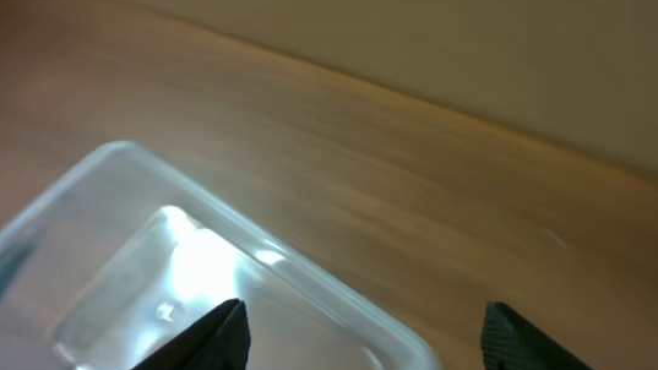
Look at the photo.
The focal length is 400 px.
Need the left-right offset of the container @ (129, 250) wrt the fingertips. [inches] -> 9.3 left
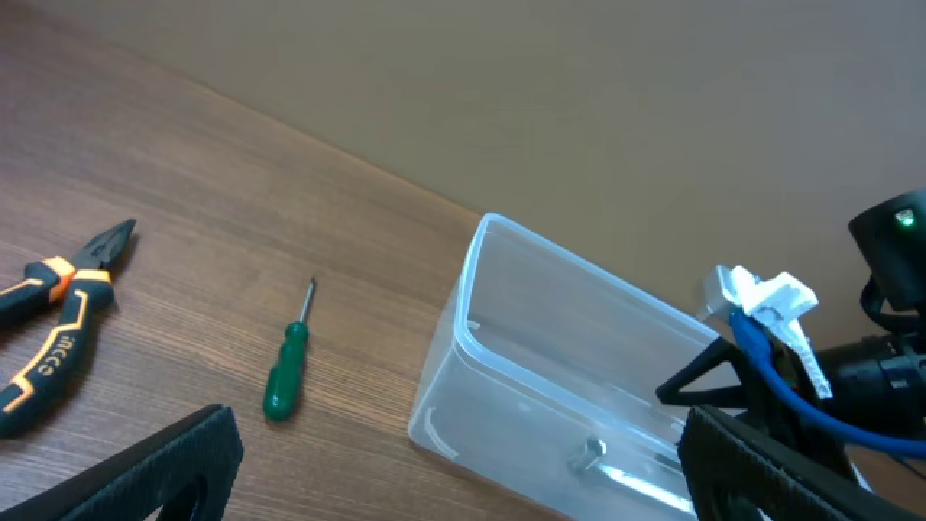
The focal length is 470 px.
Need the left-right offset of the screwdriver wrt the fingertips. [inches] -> 4.1 left
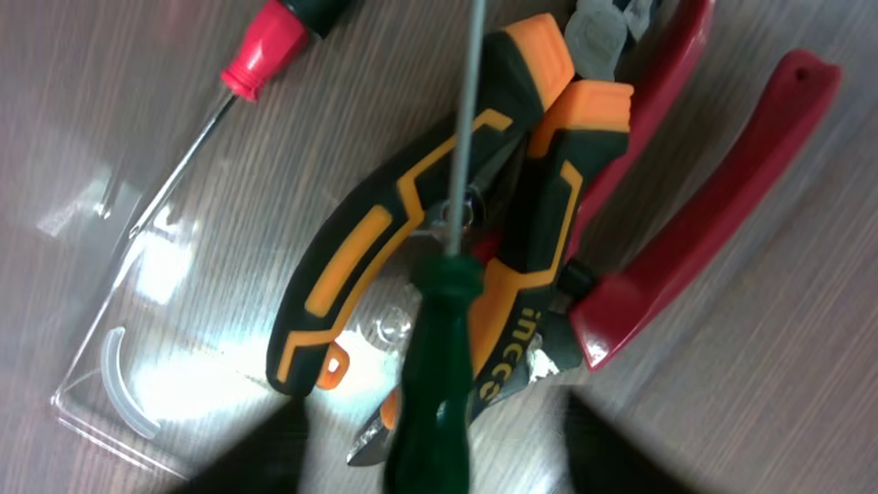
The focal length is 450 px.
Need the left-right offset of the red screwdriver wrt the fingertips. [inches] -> 1.4 left
